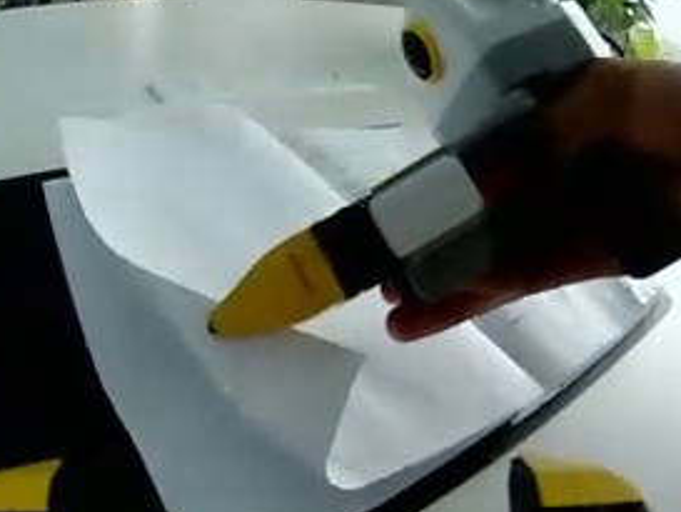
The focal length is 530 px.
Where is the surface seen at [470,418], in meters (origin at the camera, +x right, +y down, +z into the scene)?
(0.061, 0.075, 0.232)

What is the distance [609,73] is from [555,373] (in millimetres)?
161

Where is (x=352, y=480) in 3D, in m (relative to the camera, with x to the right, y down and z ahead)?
(0.006, 0.090, 0.198)

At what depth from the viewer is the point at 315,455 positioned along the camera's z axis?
0.205m

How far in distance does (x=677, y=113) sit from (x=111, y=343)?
0.258 meters

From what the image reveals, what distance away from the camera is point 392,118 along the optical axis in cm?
54.7

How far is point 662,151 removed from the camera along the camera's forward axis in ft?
0.527

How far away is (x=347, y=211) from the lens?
165mm

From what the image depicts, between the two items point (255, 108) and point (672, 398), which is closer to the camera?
point (672, 398)

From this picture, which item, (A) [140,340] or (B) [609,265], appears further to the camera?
(A) [140,340]

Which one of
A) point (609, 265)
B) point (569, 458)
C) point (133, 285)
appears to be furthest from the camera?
point (133, 285)

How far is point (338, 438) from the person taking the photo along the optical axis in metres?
0.211

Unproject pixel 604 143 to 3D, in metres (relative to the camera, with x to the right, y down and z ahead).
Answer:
(0.093, -0.038, 0.165)

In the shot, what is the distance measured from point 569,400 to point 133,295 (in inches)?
9.45

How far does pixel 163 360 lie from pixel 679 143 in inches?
9.18

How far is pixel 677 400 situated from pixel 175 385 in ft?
0.946

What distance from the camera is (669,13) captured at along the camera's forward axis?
6.379 ft

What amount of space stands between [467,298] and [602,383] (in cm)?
14.5

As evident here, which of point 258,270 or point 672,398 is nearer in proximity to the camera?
point 258,270

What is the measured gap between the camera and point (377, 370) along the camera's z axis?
0.244m

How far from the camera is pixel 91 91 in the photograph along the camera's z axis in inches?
18.93

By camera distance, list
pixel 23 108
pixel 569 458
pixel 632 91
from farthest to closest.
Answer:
pixel 23 108 → pixel 569 458 → pixel 632 91

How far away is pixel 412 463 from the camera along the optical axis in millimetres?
210
